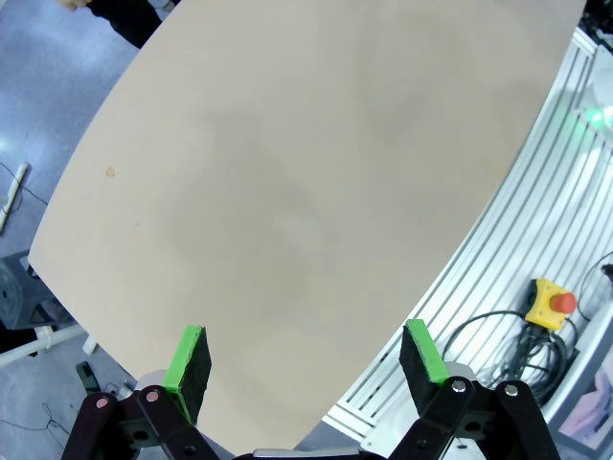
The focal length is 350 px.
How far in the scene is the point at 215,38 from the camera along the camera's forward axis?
0.478 metres

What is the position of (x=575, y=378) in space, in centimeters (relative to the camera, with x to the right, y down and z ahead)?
(53.2, 28.0, 49.4)

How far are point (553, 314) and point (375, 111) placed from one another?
0.466 m

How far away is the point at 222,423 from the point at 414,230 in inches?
16.23

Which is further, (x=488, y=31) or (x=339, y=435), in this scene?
(x=339, y=435)

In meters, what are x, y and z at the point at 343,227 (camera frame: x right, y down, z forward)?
(0.051, -0.012, 0.464)

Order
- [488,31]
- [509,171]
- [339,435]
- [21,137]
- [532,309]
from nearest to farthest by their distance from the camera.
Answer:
1. [488,31]
2. [532,309]
3. [509,171]
4. [339,435]
5. [21,137]

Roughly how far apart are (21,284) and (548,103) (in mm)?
1835

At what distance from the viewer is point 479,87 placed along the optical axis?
0.439 m

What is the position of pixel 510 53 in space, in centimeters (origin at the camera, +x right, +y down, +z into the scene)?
(32.7, -29.2, 43.1)

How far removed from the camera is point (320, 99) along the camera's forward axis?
0.463m

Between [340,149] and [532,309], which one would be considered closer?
[340,149]

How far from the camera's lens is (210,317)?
485mm

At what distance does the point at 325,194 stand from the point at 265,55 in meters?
0.230

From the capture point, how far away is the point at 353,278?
0.463 m

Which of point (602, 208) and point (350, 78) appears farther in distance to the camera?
point (602, 208)

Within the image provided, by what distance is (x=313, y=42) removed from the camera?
46.2 cm

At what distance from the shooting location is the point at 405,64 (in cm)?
45.0

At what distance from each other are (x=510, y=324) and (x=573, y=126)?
43.3cm

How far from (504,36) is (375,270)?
434 millimetres

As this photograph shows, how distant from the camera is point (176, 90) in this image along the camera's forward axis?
1.592ft

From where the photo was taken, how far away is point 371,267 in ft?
1.511

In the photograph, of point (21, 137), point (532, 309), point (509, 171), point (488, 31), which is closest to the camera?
point (488, 31)
